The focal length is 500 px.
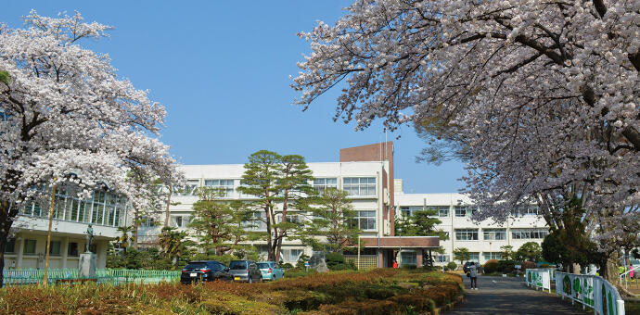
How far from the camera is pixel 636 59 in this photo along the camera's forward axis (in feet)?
27.2

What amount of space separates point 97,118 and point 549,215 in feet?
64.6

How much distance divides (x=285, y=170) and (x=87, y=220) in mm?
17590

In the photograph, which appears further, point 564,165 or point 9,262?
point 9,262

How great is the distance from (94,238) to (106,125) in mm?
23967

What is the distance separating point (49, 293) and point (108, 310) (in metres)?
1.33

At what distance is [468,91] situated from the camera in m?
10.4

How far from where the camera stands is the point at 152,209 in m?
18.3

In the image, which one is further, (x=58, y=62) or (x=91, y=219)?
(x=91, y=219)

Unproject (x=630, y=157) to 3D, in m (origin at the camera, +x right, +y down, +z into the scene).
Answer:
(7.48, 0.01, 11.97)

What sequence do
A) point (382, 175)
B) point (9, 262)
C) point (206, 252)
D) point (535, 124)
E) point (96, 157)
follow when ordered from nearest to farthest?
point (535, 124) < point (96, 157) < point (9, 262) < point (206, 252) < point (382, 175)

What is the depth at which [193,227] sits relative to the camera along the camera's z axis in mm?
46719

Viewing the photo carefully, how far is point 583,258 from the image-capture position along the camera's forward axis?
64.5 ft

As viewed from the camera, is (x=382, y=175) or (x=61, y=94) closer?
(x=61, y=94)

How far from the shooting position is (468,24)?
834 cm

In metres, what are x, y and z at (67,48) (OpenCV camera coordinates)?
(-8.69, -3.75, 17.06)

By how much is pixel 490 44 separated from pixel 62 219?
106ft

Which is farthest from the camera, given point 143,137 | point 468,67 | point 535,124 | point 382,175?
point 382,175

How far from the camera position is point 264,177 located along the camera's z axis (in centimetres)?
4584

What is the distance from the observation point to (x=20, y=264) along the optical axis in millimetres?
32375

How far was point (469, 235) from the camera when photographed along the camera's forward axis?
7956 centimetres

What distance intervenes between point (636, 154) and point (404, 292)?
6830mm

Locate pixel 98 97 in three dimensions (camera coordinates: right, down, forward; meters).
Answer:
(-7.87, -2.13, 17.66)
